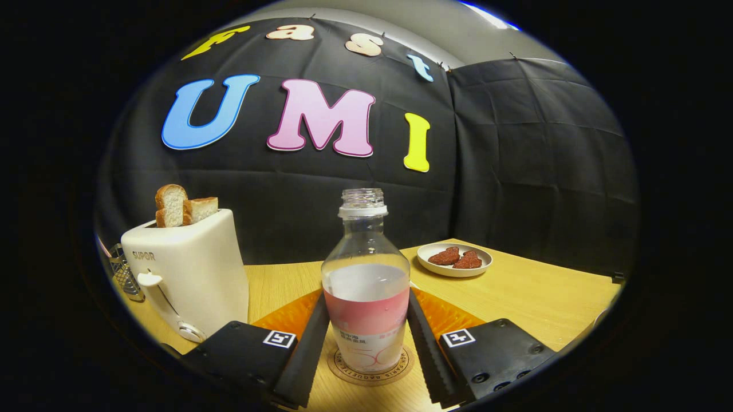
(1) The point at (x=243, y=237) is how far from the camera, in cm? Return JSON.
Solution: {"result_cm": 41.4}
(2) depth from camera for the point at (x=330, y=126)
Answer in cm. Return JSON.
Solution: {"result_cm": 52.4}
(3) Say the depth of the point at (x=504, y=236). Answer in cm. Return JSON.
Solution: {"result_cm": 83.0}
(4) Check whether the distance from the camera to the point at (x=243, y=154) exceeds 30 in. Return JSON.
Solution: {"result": false}
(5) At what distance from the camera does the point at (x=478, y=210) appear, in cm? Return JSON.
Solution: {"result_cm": 94.1}
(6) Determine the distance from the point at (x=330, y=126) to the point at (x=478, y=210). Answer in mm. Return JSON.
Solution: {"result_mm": 894}
